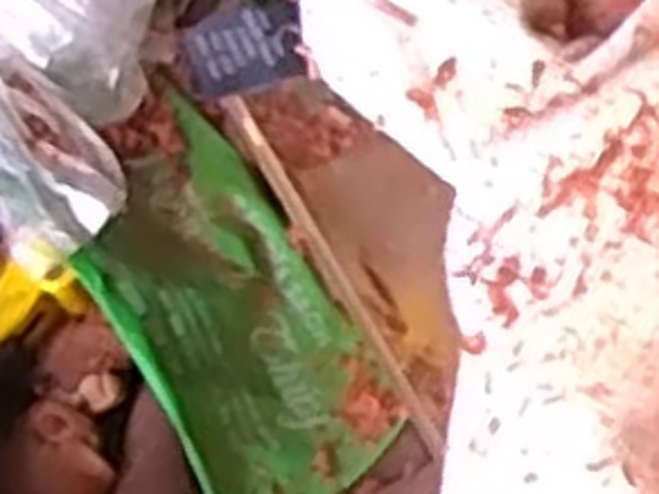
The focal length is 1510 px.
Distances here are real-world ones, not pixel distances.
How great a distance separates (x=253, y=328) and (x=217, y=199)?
1.48 inches

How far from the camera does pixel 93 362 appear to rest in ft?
1.260

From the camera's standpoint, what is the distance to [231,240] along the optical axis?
40.5 centimetres

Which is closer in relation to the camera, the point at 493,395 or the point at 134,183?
the point at 493,395

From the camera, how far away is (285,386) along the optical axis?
39.6 centimetres

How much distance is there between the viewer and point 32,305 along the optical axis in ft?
1.255

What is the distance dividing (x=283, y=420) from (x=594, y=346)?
149mm

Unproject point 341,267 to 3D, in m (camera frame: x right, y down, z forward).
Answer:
(0.003, 0.005, 0.386)

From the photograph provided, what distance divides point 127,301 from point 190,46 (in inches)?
2.92

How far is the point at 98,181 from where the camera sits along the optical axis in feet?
1.258

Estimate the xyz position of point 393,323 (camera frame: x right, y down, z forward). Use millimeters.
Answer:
(16, 19, 381)

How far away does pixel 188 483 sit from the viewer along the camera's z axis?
36.8 centimetres

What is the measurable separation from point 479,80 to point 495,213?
0.116 feet

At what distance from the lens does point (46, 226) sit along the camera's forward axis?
378 mm

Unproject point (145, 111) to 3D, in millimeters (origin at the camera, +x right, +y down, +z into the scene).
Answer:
(-50, -37, 414)

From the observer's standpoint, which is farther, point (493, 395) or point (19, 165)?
point (19, 165)

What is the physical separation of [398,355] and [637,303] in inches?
4.99

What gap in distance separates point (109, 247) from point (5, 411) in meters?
0.051

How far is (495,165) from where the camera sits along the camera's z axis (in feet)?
0.932

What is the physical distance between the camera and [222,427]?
0.381 m

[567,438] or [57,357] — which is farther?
[57,357]
